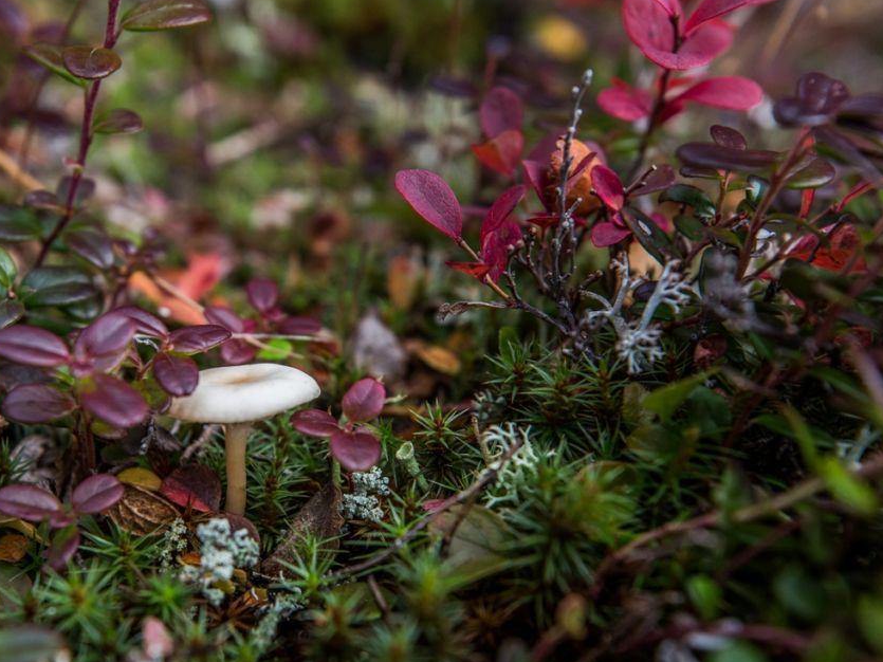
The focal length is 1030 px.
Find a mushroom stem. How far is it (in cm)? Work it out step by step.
Location: (237, 467)
Endpoints: (235, 514), (238, 423)
Span in pixels = √((238 − 235)² + (514 − 423)²) = 91 px
Actual span ≈ 1.6 cm
Distance from the camera = focal length × actual span ÷ span in pixels = 1030 × 1.6 ÷ 91 = 18.1 cm
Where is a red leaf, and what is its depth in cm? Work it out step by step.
Location: (724, 92)
Endpoints: (674, 98), (761, 92)
Span in pixels = √((761 − 674)² + (98 − 92)²) = 87 px
Actual span ≈ 1.8 cm
Distance from the camera = focal length × actual span ÷ span in pixels = 1030 × 1.8 ÷ 87 = 21.3 cm
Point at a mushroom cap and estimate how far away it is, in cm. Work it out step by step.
Location: (244, 393)
Endpoints: (169, 406), (315, 383)
Span in pixels = √((315 − 169)² + (406 − 383)²) = 148 px
Actual span ≈ 2.4 cm
Distance from the camera = focal length × actual span ÷ span in pixels = 1030 × 2.4 ÷ 148 = 16.7 cm
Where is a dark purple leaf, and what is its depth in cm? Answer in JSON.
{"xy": [30, 346], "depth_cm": 16.7}
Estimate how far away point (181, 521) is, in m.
0.186
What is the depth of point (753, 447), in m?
0.182
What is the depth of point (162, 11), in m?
0.197
